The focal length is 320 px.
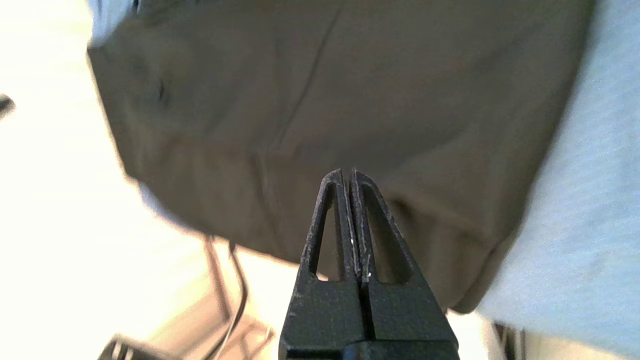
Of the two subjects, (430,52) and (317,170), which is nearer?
(430,52)

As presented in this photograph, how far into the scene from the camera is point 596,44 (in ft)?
0.623

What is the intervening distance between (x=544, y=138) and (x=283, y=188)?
25.8cm

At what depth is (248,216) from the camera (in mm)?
438

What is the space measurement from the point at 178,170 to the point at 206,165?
65 millimetres

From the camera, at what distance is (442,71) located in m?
0.220

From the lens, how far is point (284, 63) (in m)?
0.314

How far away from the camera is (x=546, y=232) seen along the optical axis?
233 millimetres

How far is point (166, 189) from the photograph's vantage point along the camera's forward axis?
0.515 m

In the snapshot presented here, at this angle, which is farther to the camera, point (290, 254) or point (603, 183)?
point (290, 254)

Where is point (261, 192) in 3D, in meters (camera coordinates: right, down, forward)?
(-0.072, 0.013, 0.404)

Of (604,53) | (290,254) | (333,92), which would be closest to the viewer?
(604,53)

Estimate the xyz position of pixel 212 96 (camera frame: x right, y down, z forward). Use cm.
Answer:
(-13.1, -10.5, 39.3)

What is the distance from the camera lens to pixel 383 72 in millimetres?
247

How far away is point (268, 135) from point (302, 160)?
2.12 inches

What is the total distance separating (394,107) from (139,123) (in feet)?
1.359

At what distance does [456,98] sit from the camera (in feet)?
0.715

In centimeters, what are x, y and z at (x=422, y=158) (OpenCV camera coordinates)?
(7.7, -1.8, 24.1)

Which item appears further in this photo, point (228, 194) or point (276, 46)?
point (228, 194)

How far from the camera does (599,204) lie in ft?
0.693

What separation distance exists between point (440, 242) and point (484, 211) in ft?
0.154

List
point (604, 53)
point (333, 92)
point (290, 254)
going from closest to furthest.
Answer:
point (604, 53) < point (333, 92) < point (290, 254)

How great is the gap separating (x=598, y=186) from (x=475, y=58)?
0.117 metres
